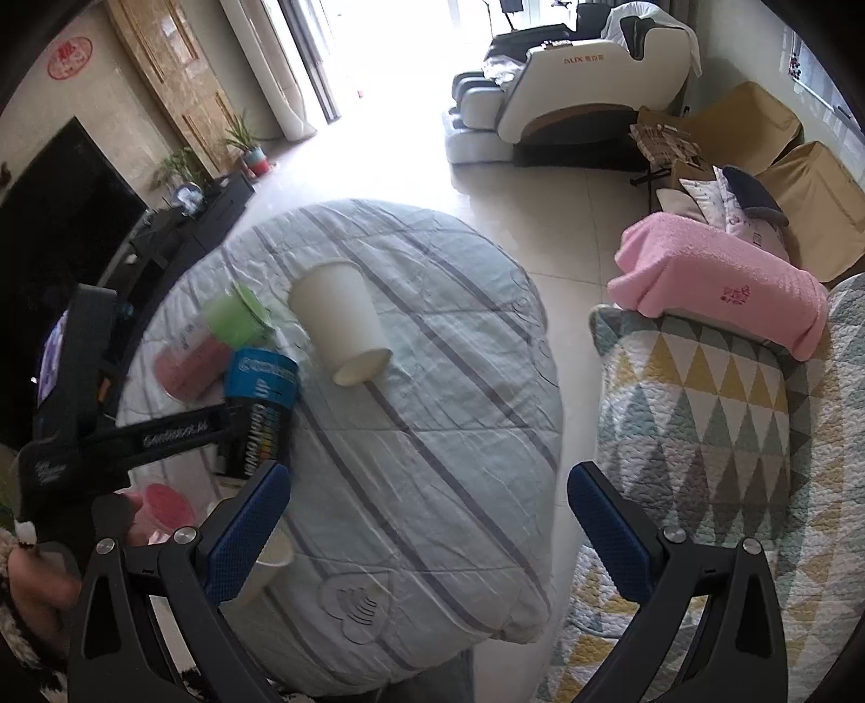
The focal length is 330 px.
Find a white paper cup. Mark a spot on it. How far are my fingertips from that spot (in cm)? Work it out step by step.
Where the fingertips would meet: pixel (428, 462), depth ≈ 12.9 cm
White paper cup: pixel (331, 303), depth ≈ 24.7 cm
Forward = object depth − fingertip depth = 24.7 − 12.9 = 11.8 cm
Right of the fingertips ≈ -7.4 cm
Down from the fingertips ≈ -8.8 cm
Total distance = √(forward² + right² + down²) = √(11.8² + (-7.4)² + (-8.8)²) = 16.5 cm
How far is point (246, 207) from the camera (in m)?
1.670
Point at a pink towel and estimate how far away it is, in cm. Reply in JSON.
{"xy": [677, 262], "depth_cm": 46.1}
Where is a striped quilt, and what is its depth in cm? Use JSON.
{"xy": [419, 516], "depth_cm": 22.7}
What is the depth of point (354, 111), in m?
2.077
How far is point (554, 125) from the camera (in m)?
1.131
